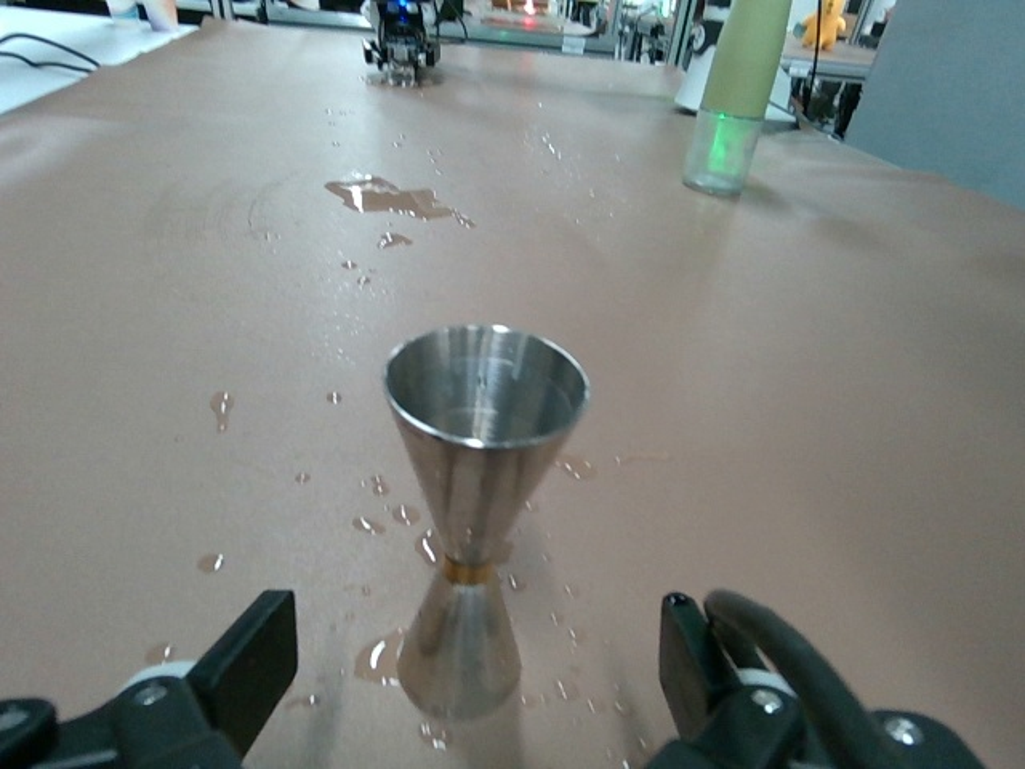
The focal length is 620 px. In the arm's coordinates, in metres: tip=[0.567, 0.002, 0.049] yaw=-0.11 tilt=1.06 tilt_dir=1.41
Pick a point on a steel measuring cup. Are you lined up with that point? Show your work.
Steel measuring cup: at (476, 508)
Spot straight below the gripper: (478, 625)
Gap right in the image: about -0.001 m
Gap up in the image: about 0.003 m
Image right, in the arm's axes = (cos(yaw), sin(yaw)) = (cos(-0.11), sin(-0.11)) = (0.994, -0.110)
Image up, in the arm's axes = (-sin(yaw), cos(yaw)) = (0.110, 0.994)
Move = gap right * image right + gap up * image up = -0.001 * (0.994, -0.110) + 0.003 * (0.110, 0.994) = (-0.001, 0.003) m
Target = tip + move = (0.567, 0.002) + (-0.001, 0.003) = (0.566, 0.005) m
Length of the move = sqrt((-0.001)^2 + 0.003^2) = 0.003 m
Lined up (within 0.02 m)? 0.003 < 0.02, so yes
